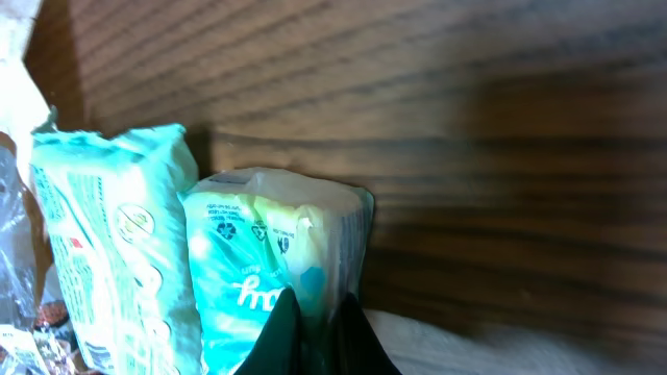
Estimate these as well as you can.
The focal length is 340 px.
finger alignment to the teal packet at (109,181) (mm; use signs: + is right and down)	[-67, -30]
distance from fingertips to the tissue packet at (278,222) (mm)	32
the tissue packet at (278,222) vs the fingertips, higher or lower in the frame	higher
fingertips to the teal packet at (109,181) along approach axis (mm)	20
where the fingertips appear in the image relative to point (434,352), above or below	above
